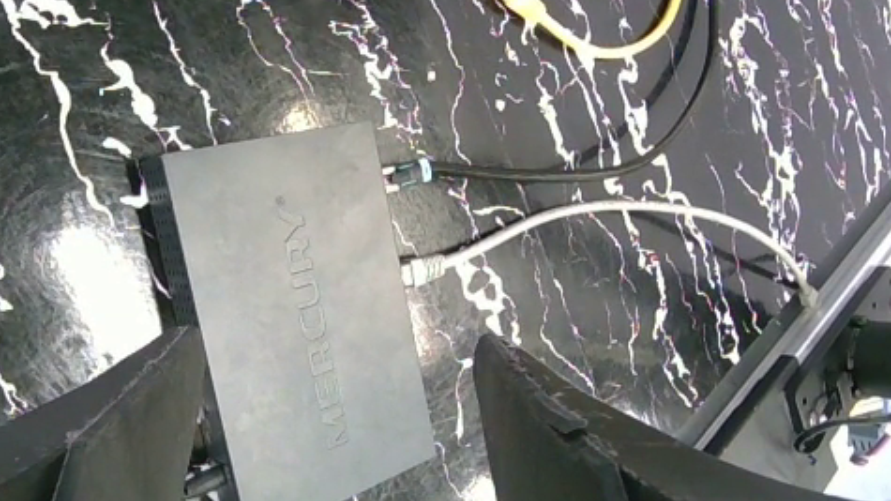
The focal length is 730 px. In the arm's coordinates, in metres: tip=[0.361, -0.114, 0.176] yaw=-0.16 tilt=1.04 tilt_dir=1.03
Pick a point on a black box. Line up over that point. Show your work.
Black box: pixel (276, 242)
Going straight down, the gripper lands at: (115, 328)
Error right in the image ≈ 0.056 m
Error up in the image ≈ 0.035 m
Image right, in the arm's axes = (cos(yaw), sin(yaw)) = (cos(-0.16), sin(-0.16)) = (0.987, -0.159)
Image up, in the arm's axes = (-sin(yaw), cos(yaw)) = (0.159, 0.987)
Move = error right × image right + error up × image up = 0.056 × (0.987, -0.159) + 0.035 × (0.159, 0.987) = (0.061, 0.026) m
Target = tip + move = (0.361, -0.114) + (0.061, 0.026) = (0.422, -0.088) m
Length of the move = √(0.061² + 0.026²) = 0.066 m
Lined up before the move (within 0.02 m)? 0.066 ≥ 0.02, so no
